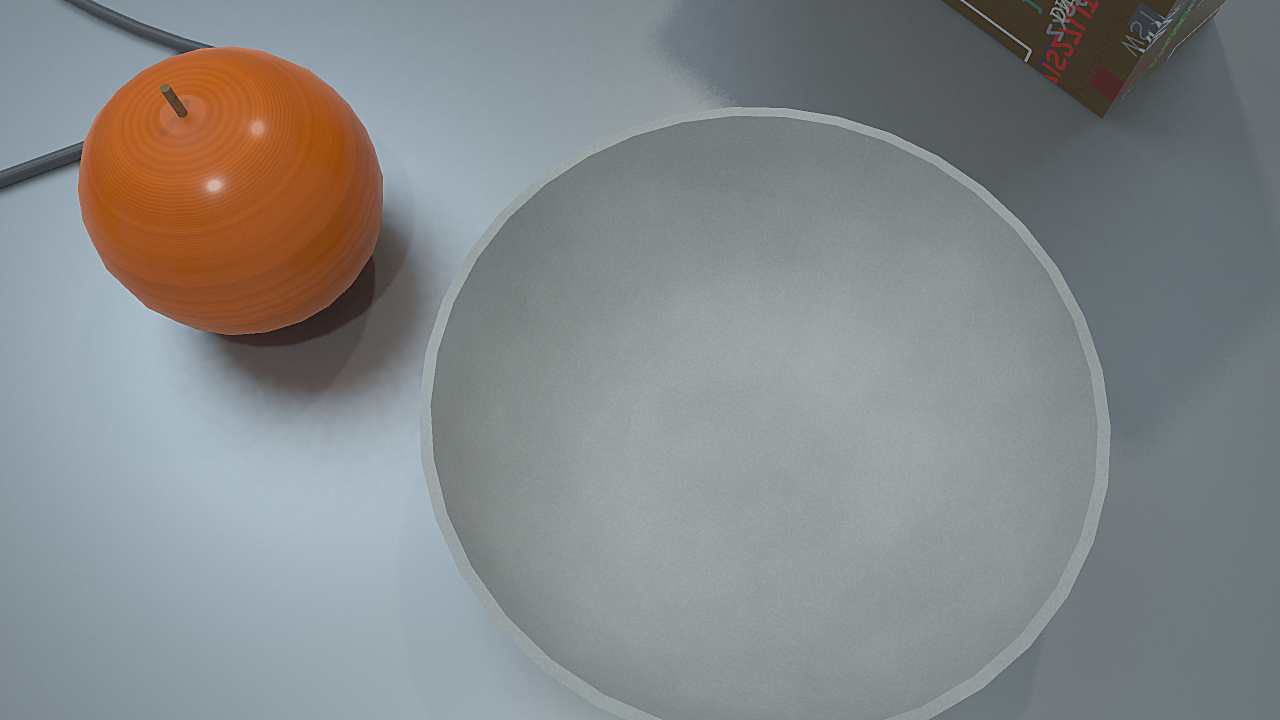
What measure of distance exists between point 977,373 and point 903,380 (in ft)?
0.07

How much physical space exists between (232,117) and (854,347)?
182 millimetres

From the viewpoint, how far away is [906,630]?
262 mm

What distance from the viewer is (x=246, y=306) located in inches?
10.93

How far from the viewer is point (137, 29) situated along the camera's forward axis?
1.196 feet

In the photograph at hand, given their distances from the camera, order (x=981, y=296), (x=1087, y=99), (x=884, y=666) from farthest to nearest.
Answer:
(x=1087, y=99) → (x=981, y=296) → (x=884, y=666)

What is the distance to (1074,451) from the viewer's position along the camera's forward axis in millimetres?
259

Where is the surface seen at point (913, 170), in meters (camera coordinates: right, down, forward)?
(0.075, -0.052, 0.288)

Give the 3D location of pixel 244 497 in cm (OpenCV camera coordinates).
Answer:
(-11.4, 4.0, 30.1)

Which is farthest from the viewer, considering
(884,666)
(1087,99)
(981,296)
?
(1087,99)

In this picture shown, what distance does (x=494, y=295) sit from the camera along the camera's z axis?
0.935 ft

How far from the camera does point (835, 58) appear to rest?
0.36 m

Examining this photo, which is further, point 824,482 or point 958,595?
point 824,482

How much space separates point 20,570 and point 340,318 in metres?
0.11

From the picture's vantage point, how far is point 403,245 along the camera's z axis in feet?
1.09

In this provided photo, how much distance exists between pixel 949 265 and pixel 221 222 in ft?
0.64

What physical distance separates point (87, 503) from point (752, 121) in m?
0.22

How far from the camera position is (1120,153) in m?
0.34

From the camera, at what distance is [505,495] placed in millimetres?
275

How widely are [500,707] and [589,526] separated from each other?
5.3cm

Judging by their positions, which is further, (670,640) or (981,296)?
(981,296)

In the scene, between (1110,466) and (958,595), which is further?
(1110,466)

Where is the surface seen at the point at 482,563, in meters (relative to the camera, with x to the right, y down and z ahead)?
(-0.038, 0.049, 0.250)
